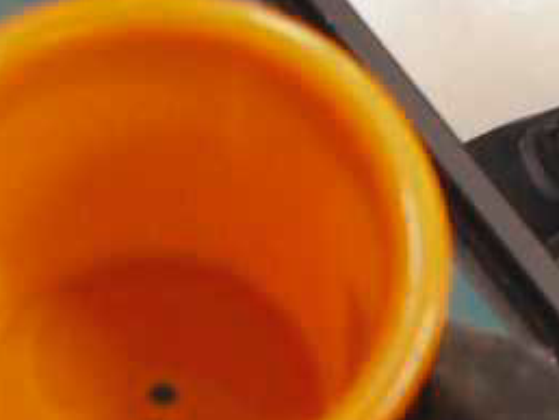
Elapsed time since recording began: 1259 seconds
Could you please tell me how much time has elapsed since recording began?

1259 seconds

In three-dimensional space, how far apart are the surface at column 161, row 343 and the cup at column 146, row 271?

Around 0.9 cm

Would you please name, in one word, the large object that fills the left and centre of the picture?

Cup

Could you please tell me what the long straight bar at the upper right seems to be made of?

It looks like dark grey metal or plastic.

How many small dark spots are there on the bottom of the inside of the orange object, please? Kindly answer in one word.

One

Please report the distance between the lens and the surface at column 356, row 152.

Around 13.5 cm

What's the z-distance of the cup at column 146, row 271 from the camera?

Around 16.6 cm

